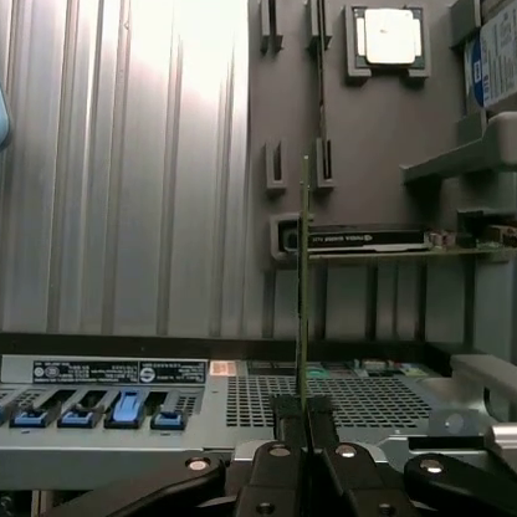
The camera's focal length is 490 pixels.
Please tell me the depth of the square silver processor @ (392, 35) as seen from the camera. Its depth is about 36.7 centimeters.
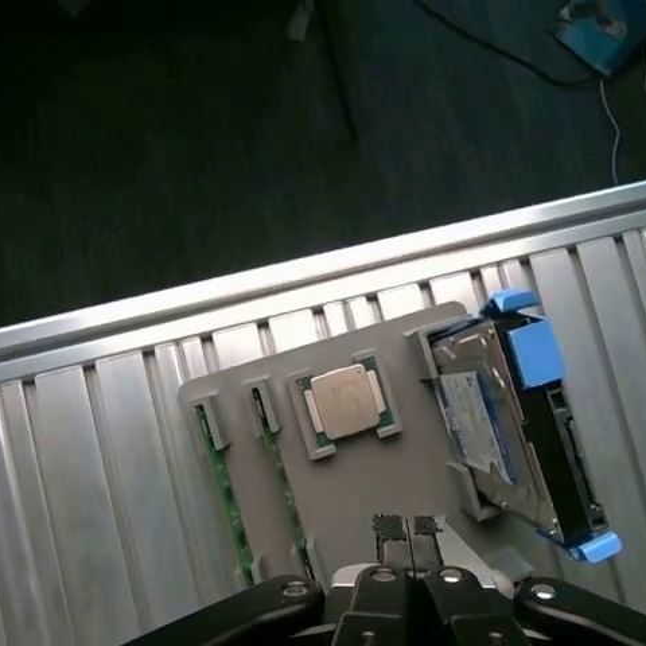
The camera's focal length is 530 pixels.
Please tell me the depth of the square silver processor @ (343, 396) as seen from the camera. Its depth is about 35.1 centimeters.
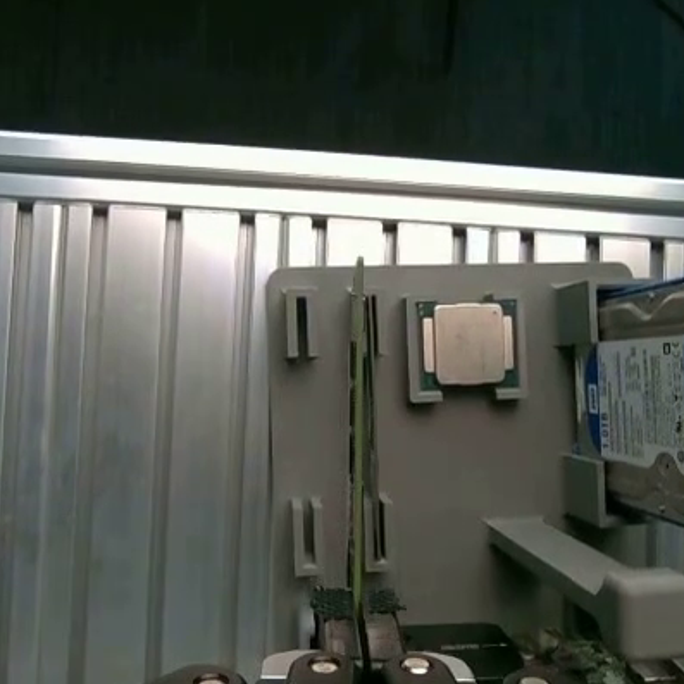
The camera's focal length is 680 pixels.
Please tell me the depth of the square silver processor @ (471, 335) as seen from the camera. Its depth is about 36.1 centimeters.
